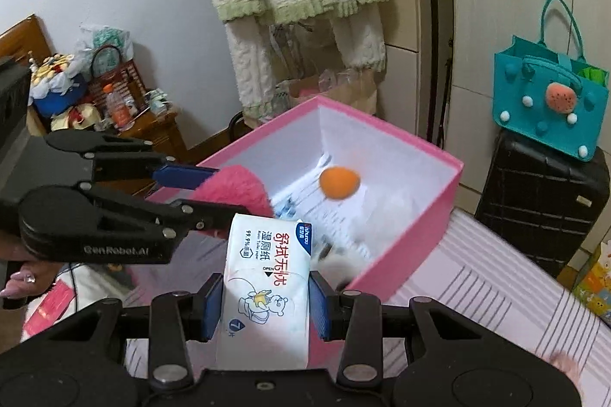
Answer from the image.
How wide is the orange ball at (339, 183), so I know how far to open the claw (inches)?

2.0 inches

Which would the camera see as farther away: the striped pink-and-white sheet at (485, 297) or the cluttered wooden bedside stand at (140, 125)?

the cluttered wooden bedside stand

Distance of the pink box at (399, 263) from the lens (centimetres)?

24.8 centimetres

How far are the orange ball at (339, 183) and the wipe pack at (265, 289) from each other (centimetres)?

25.7 centimetres

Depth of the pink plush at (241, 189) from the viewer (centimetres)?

21.5 centimetres

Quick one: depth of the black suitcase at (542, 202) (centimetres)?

56.8 centimetres

